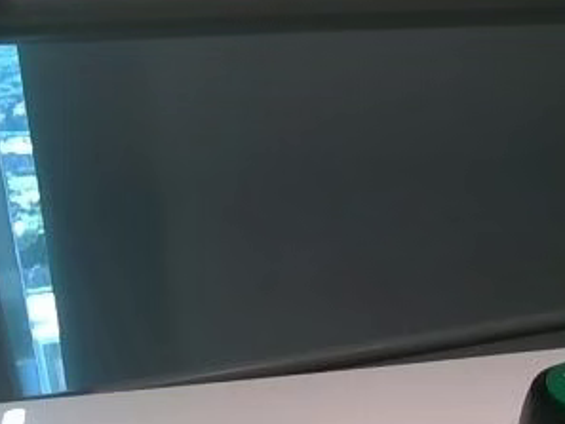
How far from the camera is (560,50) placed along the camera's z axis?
3.165ft

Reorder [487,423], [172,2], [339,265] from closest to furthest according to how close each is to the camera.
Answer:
[487,423], [172,2], [339,265]

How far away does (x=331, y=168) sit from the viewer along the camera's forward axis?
37.10 inches

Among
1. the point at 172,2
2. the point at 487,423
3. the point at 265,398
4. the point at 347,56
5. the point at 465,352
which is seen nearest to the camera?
the point at 487,423

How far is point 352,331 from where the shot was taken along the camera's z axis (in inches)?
39.73

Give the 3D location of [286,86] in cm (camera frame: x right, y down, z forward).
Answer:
(0.6, -14.7, 90.4)

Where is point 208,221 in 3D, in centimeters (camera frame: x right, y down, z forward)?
(-8.9, 1.3, 92.7)

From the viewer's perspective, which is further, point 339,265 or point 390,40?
point 339,265

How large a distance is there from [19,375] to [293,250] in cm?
37.6

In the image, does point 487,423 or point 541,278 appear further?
point 541,278

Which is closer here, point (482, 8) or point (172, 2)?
point (172, 2)

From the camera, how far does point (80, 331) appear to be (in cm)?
93.2

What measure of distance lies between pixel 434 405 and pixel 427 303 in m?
0.61

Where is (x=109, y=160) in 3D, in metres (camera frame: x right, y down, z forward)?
(-0.198, -0.057, 0.886)

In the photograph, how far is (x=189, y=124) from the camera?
0.89m

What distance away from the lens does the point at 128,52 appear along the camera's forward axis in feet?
2.82

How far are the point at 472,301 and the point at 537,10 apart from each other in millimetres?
461

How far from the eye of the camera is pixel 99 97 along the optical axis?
0.87 m

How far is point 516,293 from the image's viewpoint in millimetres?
1048

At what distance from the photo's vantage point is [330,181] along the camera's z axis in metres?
0.95

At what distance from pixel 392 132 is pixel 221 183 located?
224mm

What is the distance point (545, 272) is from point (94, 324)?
2.047 ft

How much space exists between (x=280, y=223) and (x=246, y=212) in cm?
4.6
